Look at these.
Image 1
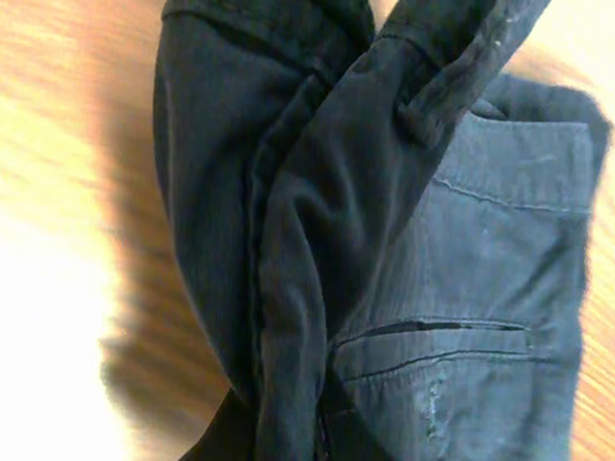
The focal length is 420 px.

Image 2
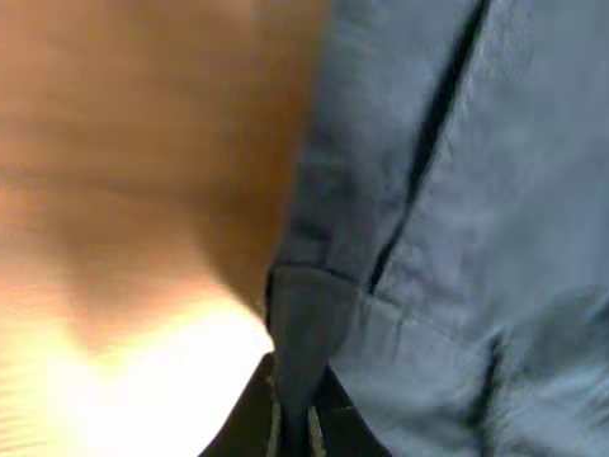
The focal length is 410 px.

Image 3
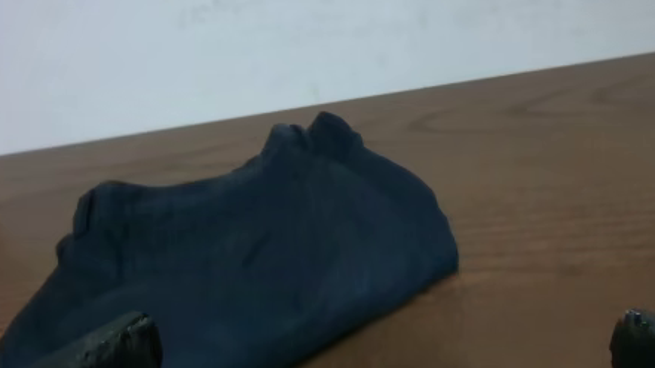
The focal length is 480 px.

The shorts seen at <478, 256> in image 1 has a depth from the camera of 10 inches.
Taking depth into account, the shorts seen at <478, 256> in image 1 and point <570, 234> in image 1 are 3 inches apart.
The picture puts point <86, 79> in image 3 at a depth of 25 inches.
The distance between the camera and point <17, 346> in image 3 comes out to 11 inches.
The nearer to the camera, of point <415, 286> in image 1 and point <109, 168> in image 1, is point <109, 168> in image 1.
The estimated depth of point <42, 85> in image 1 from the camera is 6 inches.
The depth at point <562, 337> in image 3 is 11 inches.
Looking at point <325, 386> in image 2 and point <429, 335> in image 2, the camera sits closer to point <325, 386> in image 2.
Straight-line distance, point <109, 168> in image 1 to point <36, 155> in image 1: 1 inch.
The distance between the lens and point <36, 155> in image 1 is 6 inches.
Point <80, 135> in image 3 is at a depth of 26 inches.
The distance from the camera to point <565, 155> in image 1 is 11 inches.
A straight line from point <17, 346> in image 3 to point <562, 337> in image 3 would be 12 inches long.
